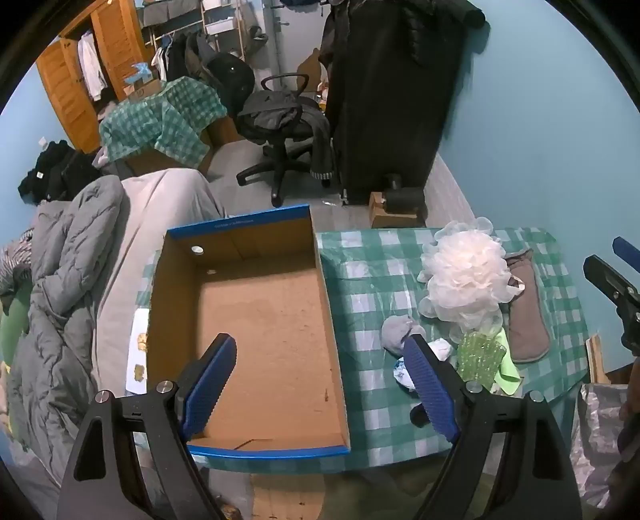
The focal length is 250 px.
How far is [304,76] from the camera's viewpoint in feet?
3.740

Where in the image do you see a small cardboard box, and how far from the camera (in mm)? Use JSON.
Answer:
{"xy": [392, 220], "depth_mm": 1272}

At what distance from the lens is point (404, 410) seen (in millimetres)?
295

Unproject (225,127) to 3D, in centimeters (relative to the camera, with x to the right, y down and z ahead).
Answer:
(-77.3, -117.8, 168.6)

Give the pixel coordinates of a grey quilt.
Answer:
(65,288)

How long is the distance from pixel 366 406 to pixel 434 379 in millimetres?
269

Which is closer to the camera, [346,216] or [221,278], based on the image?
[221,278]

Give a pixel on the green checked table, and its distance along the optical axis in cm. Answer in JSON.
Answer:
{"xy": [371, 265], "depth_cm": 41.0}

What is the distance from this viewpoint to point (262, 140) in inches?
42.66

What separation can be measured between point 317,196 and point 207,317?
122.0 centimetres

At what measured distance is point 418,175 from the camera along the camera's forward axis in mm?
1173

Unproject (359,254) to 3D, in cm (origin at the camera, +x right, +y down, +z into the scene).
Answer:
(7.1, -2.6, 42.0)

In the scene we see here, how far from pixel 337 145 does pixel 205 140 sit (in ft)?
3.795

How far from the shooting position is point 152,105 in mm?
959

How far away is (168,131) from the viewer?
108.2cm

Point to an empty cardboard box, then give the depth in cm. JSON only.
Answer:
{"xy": [257, 320], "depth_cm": 36.9}

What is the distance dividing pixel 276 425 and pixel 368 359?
165 mm

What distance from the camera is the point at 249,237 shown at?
1.203 feet

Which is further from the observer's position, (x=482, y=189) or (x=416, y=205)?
(x=416, y=205)

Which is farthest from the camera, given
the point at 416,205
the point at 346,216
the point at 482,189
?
the point at 346,216

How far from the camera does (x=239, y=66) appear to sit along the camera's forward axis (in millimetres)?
983
